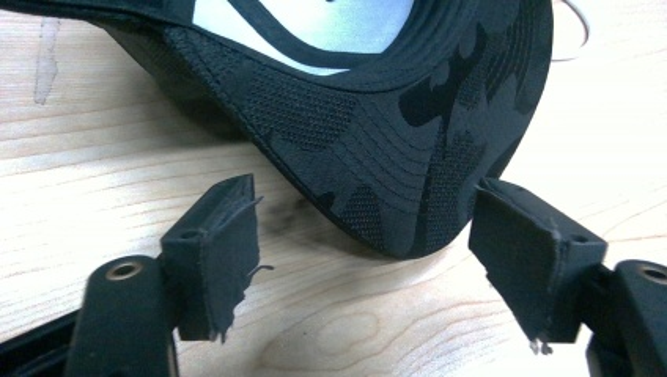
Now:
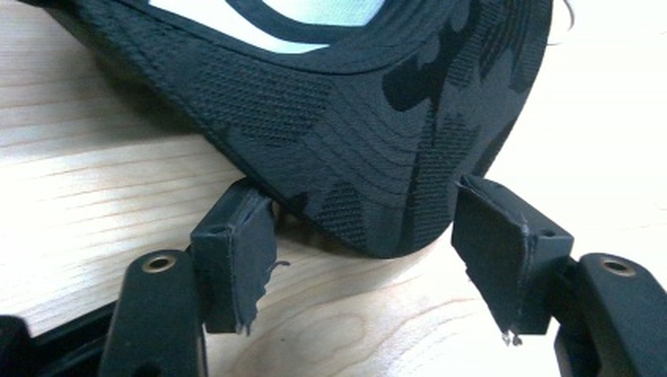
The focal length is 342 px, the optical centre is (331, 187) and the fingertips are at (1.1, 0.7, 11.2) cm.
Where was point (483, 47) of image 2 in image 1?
[489, 72]
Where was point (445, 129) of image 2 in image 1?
[455, 144]
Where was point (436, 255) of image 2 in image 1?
[450, 259]
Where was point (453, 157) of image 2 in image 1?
[462, 170]
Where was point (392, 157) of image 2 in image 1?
[407, 167]
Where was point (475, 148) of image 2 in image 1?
[483, 163]
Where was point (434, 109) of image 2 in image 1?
[445, 126]
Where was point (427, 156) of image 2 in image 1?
[438, 168]
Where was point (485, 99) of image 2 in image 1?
[491, 119]
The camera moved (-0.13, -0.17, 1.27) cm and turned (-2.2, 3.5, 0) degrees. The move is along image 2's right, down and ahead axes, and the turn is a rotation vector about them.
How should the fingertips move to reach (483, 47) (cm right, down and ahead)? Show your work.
Match in image 1: (489, 72)
Lens distortion: small
Without the rotation = (489, 72) rotated by (2.2, -3.5, 0) degrees = (466, 60)
Disparity in x = 466 − 483 = -17 px
Pixels from centre = 466 − 331 = 135 px
Depth = (focal length × move right − pixels from centre × move ahead) ÷ disparity = (342 × (-0.13) − 135 × 1.27) ÷ (-17) = (-44.46 − 171.45) ÷ (-17) = -215.91 ÷ (-17) = 12.7 cm
Right of the camera = (x − centre x) × depth ÷ focal length = (483 − 331) × 12.7 ÷ 342 = 5.6 cm
Down from the camera = (y − centre y) × depth ÷ focal length = (47 − 187) × 12.7 ÷ 342 = -5.2 cm
From the fingertips = (right, down, depth) − fingertips = (5.6, -5.2, 12.7) − (1.1, 0.7, 11.2) = (4.5, -5.9, 1.5) cm
Would the fingertips close on that exact spot? no
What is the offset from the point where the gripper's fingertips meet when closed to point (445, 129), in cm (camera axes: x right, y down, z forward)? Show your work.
Match in image 1: (455, 144)
Lens distortion: small
Without the rotation = (455, 144) rotated by (2.2, -3.5, 0) degrees = (432, 132)
Disparity in x = 432 − 445 = -13 px
Pixels from centre = 432 − 331 = 101 px
Depth = (focal length × move right − pixels from centre × move ahead) ÷ disparity = (342 × (-0.13) − 101 × 1.27) ÷ (-13) = (-44.46 − 128.27) ÷ (-13) = -172.73 ÷ (-13) = 13.3 cm
Right of the camera = (x − centre x) × depth ÷ focal length = (445 − 331) × 13.3 ÷ 342 = 4.4 cm
Down from the camera = (y − centre y) × depth ÷ focal length = (129 − 187) × 13.3 ÷ 342 = -2.3 cm
From the fingertips = (right, down, depth) − fingertips = (4.4, -2.3, 13.3) − (1.1, 0.7, 11.2) = (3.3, -3.0, 2.1) cm
Would the fingertips close on that exact spot? no
